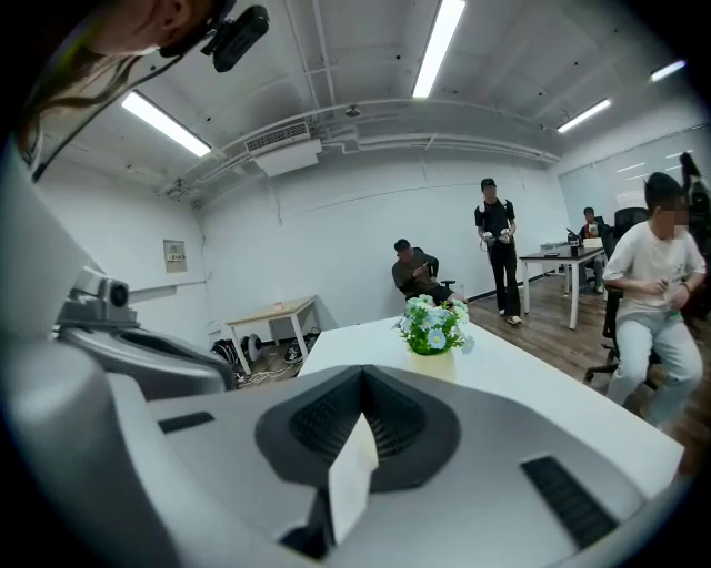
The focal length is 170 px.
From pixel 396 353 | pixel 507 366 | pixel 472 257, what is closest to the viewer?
pixel 507 366

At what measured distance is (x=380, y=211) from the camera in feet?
8.366

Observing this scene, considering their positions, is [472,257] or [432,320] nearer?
[432,320]

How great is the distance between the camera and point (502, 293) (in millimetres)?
1854

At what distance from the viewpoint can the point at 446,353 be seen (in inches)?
11.83

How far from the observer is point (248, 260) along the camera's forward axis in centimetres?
255.9

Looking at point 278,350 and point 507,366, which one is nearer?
point 507,366

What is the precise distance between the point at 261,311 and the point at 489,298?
369.3 cm

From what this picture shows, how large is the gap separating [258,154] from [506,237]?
3369mm

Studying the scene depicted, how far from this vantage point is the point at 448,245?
261.9cm

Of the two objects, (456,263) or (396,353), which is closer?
(396,353)

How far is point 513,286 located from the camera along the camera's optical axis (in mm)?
1689

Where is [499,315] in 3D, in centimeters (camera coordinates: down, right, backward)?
(47.3, 194.5, -191.8)

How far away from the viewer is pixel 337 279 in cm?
261.8

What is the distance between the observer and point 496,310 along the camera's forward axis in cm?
210.1

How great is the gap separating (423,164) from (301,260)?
8.819 ft

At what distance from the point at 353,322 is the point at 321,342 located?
206.5cm

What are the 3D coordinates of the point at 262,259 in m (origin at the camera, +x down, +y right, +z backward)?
(-0.383, -1.627, -2.563)

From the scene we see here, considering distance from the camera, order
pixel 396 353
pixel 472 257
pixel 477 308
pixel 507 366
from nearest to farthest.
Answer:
pixel 507 366 → pixel 396 353 → pixel 477 308 → pixel 472 257

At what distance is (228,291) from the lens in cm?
258.9

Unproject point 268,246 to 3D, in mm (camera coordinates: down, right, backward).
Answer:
(-583, -1521, -2551)

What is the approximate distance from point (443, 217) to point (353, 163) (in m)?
1.778

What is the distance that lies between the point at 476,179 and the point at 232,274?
4.846m
